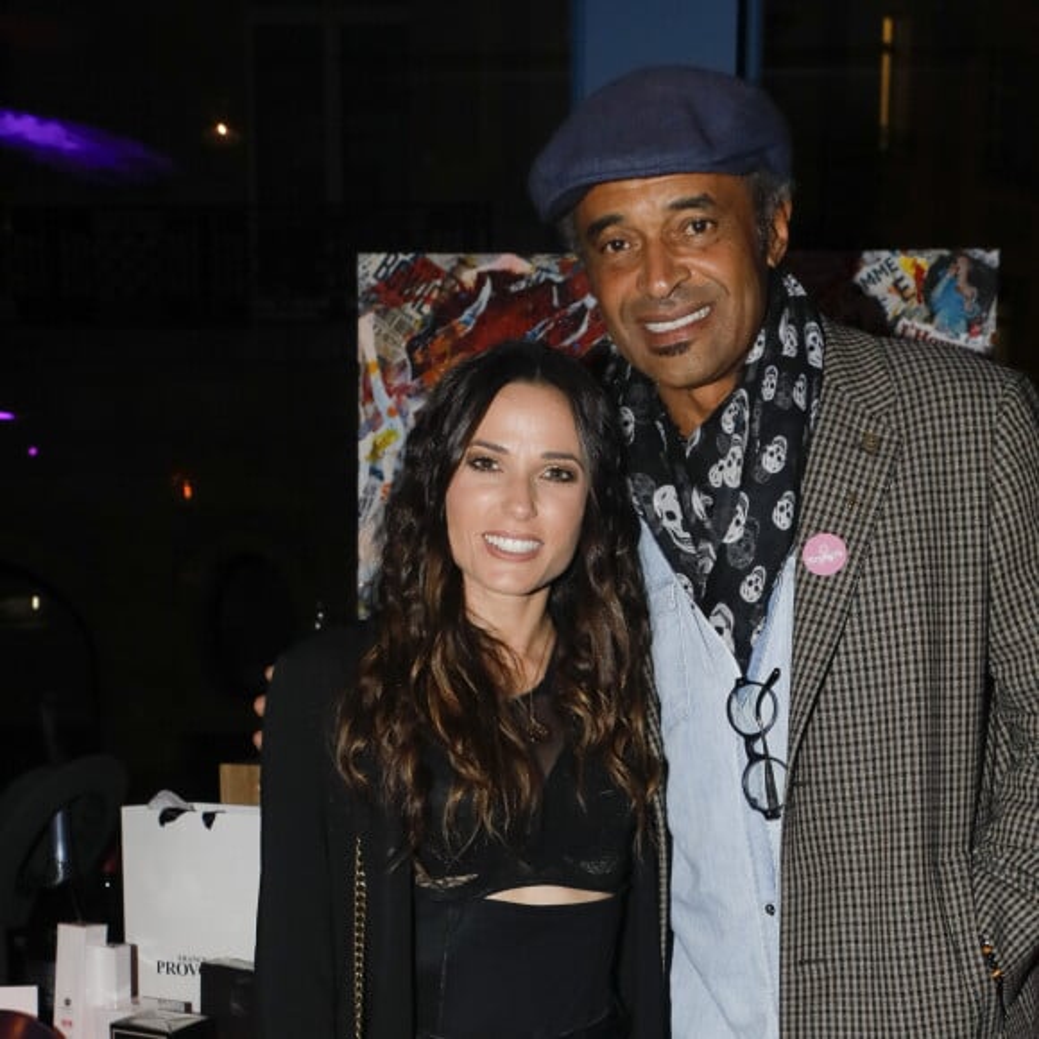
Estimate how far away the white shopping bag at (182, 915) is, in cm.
242.2
